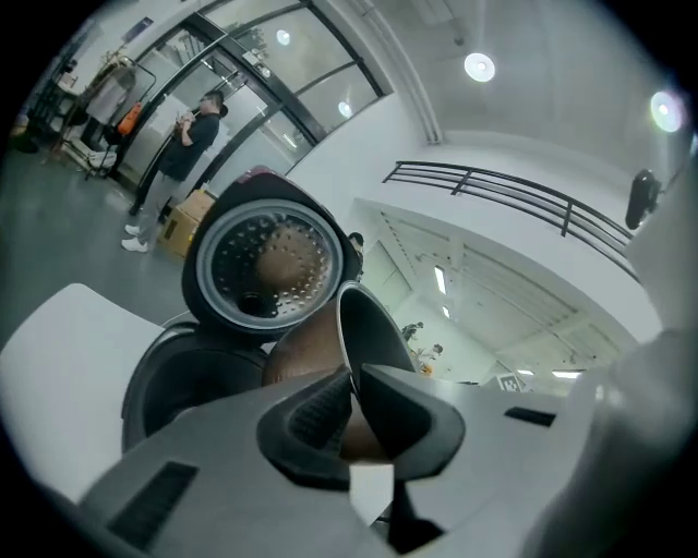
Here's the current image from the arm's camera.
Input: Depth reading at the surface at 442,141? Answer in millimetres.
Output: 2765 mm
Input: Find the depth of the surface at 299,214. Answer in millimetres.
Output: 220 mm
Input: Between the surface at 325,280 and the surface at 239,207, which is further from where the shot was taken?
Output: the surface at 325,280
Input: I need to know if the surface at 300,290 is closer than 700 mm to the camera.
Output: yes
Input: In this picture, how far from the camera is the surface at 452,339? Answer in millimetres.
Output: 5211 mm
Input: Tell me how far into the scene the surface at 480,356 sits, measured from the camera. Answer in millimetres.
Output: 4549 mm
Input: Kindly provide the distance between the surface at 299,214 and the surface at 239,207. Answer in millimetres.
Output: 82 mm
